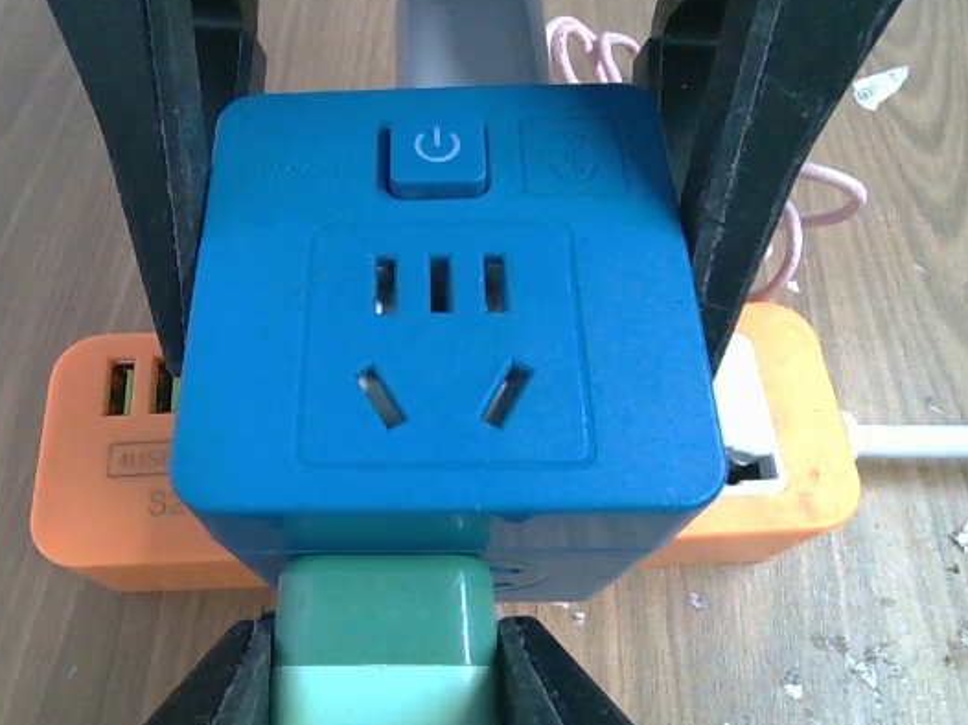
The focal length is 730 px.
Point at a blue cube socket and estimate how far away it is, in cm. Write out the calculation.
Pixel: (433, 370)
Edge pixels: (188, 343), (703, 343)
Apparent span = 703 - 188 = 515 px
Physical span ~ 5.8 cm
Distance from the camera = focal length * physical span / apparent span = 730 * 5.8 / 515 = 8.2 cm
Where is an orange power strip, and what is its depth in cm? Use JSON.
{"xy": [111, 523], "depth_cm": 13.6}
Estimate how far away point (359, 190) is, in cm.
9.0
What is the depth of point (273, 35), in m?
0.23
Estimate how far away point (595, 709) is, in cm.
6.7
